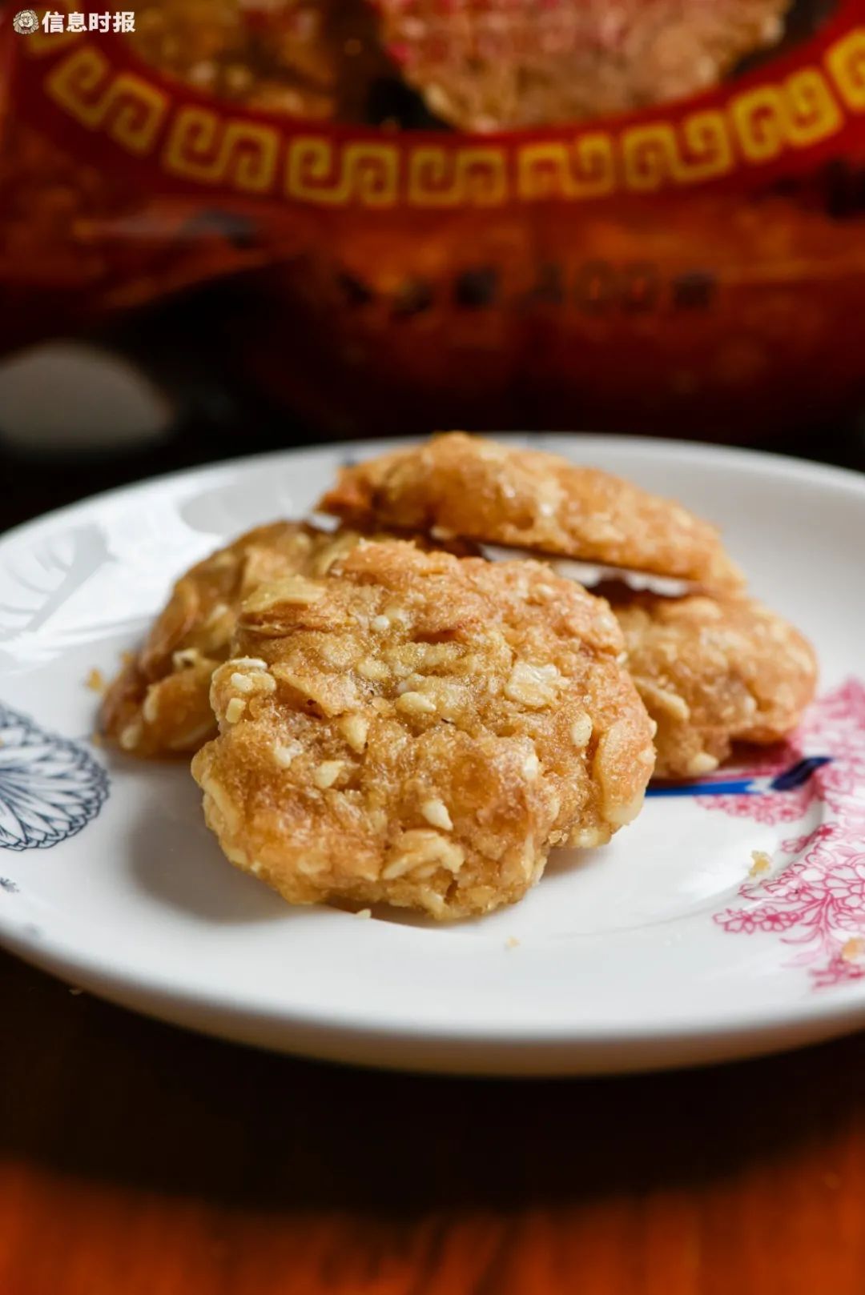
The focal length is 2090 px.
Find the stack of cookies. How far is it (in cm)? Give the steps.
Pixel: (452, 676)
Edge pixels: (109, 733), (794, 630)
Size in the image = √((794 - 109)² + (733 - 630)²) = 693 px
Physical size ≈ 9.3 cm
Depth = focal length · physical size / size in the image = 2090 · 9.3 / 693 = 28.0 cm
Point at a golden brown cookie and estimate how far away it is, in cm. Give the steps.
Pixel: (422, 731)
Edge pixels: (192, 763), (640, 701)
Size in the image = √((640 - 192)² + (763 - 701)²) = 452 px
Physical size ≈ 5.8 cm
Depth = focal length · physical size / size in the image = 2090 · 5.8 / 452 = 26.8 cm
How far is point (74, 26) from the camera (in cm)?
39.3
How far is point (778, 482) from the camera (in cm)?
36.9
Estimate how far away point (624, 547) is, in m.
0.300
